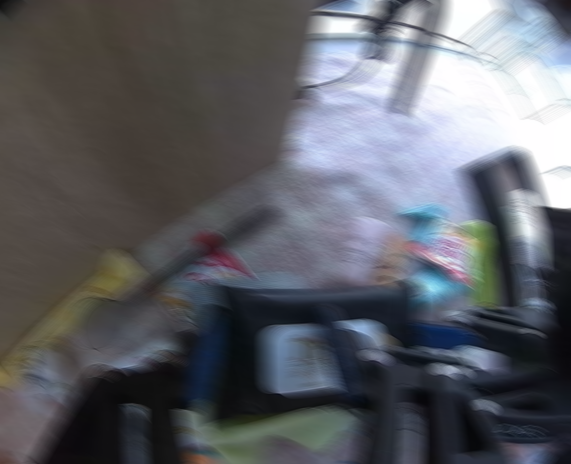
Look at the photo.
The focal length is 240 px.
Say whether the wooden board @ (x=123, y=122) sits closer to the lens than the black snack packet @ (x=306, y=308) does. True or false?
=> true
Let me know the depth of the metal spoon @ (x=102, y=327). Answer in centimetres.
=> 11.1 centimeters
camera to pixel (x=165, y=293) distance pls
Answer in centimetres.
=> 13.1 centimeters
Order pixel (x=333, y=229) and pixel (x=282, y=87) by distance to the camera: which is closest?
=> pixel (x=282, y=87)
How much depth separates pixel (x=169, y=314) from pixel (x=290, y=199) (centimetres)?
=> 3.9 centimeters
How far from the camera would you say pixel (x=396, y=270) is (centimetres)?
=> 17.5 centimeters
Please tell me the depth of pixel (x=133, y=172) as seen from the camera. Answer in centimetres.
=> 8.7 centimeters
